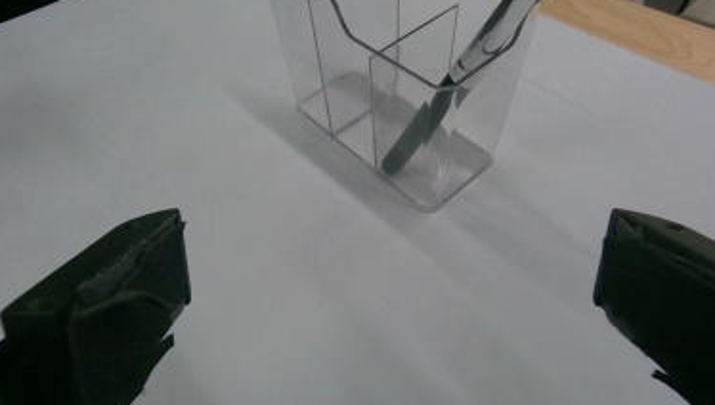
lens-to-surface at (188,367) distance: 18.8 cm
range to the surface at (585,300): 19.4 cm
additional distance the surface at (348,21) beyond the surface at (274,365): 3.5 cm
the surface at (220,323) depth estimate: 20.0 cm
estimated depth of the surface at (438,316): 19.4 cm
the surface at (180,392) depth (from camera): 18.3 cm
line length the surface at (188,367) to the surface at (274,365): 4.0 cm
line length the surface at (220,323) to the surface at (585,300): 17.3 cm
